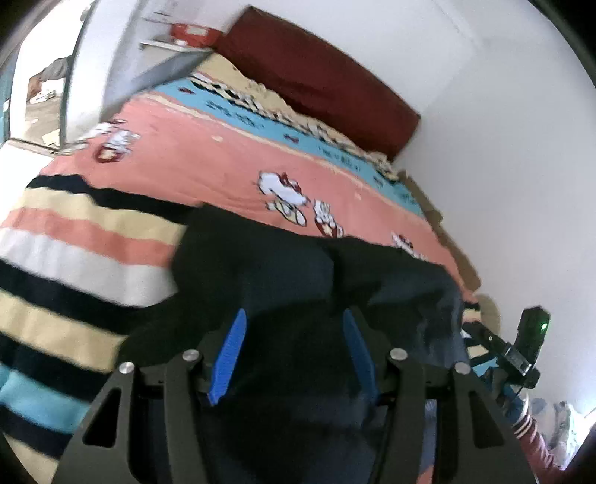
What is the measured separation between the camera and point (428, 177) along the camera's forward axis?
1.295m

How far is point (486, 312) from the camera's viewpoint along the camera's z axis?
0.771 meters

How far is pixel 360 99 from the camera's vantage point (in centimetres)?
122.4

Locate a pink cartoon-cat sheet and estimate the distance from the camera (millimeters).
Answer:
(224,160), 502 millimeters

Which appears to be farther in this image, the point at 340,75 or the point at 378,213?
the point at 340,75

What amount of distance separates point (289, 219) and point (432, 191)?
48.00 inches

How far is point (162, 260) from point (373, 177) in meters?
1.172

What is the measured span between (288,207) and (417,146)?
147.5 cm

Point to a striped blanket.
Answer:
(75, 242)

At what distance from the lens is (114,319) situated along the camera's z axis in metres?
0.180

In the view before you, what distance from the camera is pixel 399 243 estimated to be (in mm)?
806

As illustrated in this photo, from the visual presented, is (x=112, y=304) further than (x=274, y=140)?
No

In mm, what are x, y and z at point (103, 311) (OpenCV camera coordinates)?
(-207, 65, 176)

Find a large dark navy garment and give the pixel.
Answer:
[279,261]

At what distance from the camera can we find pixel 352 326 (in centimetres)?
10.1

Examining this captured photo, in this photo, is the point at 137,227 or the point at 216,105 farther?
the point at 216,105

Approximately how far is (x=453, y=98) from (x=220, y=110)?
1632 mm

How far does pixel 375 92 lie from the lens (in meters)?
1.196

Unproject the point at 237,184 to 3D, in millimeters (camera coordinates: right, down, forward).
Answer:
(-124, -145, 470)

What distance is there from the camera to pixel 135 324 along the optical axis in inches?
7.55
